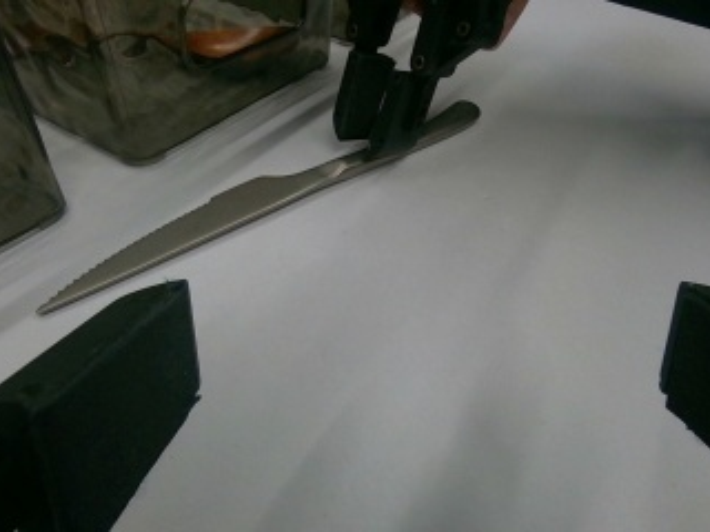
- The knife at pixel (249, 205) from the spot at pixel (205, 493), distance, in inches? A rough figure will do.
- 4 inches.
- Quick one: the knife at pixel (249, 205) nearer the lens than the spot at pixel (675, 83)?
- Yes.
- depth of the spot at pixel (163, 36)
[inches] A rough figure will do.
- 8 inches.
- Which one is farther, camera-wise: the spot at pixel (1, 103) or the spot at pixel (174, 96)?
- The spot at pixel (174, 96).
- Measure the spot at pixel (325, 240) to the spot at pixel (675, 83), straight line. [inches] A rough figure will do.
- 13 inches.
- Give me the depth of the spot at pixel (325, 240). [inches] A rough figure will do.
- 8 inches.
